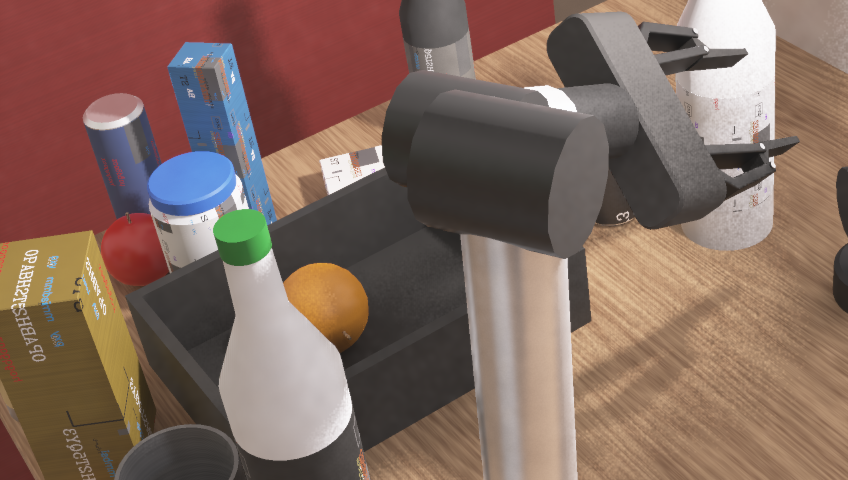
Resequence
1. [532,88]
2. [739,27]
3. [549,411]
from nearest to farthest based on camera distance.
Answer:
1. [549,411]
2. [532,88]
3. [739,27]

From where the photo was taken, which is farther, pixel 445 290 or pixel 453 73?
pixel 453 73

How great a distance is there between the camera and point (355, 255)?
124.8 cm

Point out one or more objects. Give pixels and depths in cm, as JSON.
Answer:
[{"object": "bottle", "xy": [281, 371], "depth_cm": 85.0}]

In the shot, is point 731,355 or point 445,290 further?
point 445,290

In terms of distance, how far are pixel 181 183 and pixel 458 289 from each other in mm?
242

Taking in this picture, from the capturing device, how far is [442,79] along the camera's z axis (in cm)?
81.5

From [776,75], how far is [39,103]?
74.6 cm

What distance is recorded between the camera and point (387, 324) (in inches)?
46.67

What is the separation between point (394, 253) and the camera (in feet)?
4.120

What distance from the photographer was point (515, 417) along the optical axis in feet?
2.445

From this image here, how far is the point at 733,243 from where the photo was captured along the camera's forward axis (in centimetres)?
119.7

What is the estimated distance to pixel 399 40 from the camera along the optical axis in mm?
1728

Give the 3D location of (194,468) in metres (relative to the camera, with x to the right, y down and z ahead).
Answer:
(-0.158, 0.158, 1.008)

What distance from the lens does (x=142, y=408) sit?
1.106 m

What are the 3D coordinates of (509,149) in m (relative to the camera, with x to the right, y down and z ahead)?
(0.039, -0.041, 0.658)

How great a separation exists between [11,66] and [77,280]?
0.560m

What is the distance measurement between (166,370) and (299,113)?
0.621 meters
